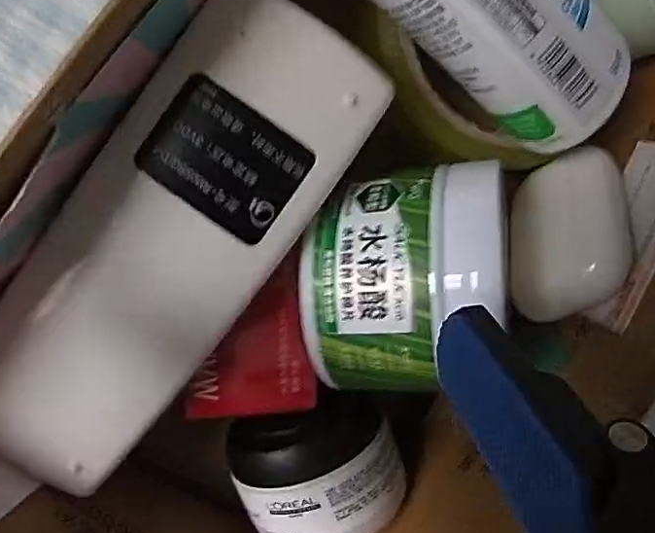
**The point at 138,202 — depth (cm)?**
14.6 cm.

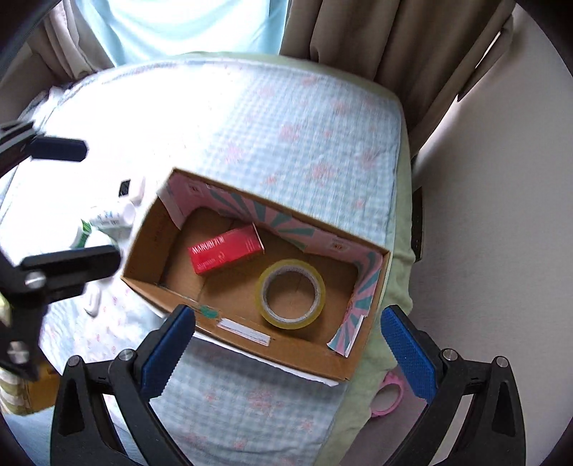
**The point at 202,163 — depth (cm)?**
37.5 cm.

